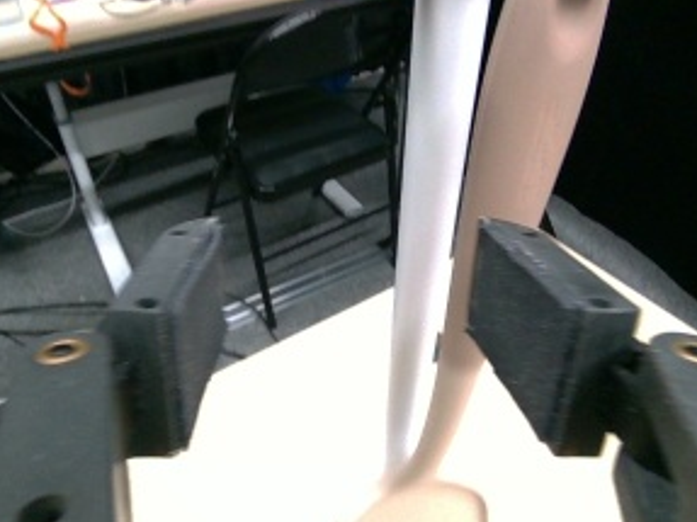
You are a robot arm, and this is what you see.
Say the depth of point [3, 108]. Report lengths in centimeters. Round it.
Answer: Its depth is about 160 centimeters.
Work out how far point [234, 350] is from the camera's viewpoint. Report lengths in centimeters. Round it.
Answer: It's 134 centimeters away.
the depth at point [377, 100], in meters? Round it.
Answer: Roughly 1.41 meters.
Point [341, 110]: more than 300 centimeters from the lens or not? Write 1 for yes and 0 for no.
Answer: 0
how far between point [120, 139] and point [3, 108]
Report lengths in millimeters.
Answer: It comes to 419 millimeters.
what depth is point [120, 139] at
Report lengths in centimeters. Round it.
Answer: I'd estimate 156 centimeters.
